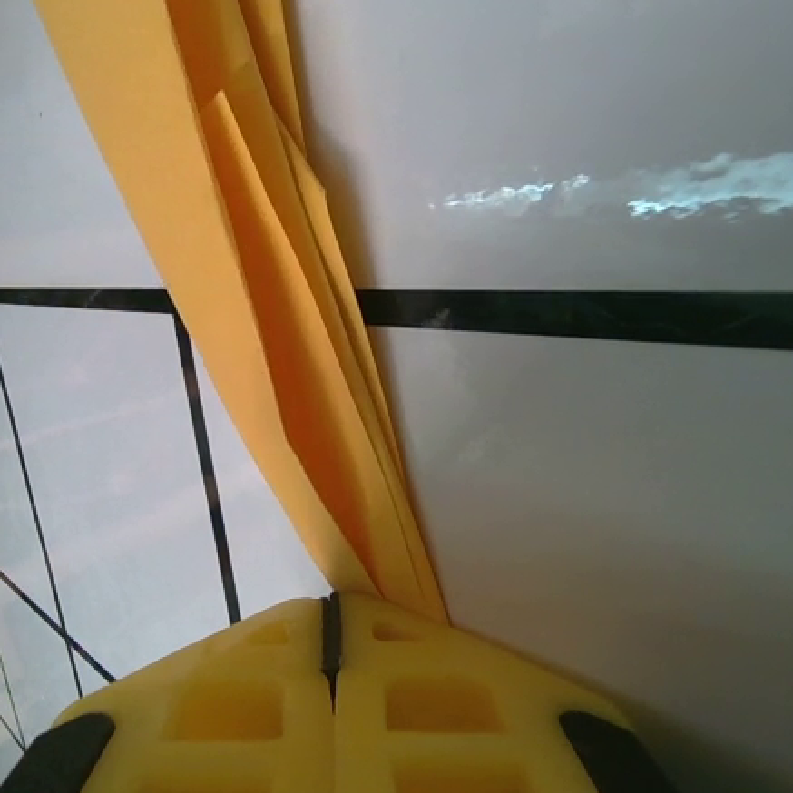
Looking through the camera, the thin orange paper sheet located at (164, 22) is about 75 mm away.
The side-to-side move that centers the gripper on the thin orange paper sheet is 18 mm left.
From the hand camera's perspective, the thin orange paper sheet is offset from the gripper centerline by 72 mm up.
